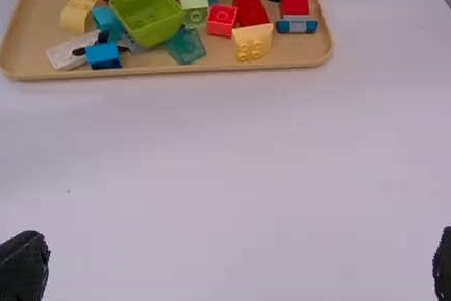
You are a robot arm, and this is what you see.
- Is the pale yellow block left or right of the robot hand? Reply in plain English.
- Going by the photo, right.
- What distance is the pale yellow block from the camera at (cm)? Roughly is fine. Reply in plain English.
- 45 cm or so.
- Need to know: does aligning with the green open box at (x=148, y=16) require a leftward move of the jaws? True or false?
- true
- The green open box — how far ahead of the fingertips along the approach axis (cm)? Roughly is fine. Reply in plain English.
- 40 cm more.
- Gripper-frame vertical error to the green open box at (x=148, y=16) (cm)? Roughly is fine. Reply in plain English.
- It's 4 cm down in the gripper's frame.
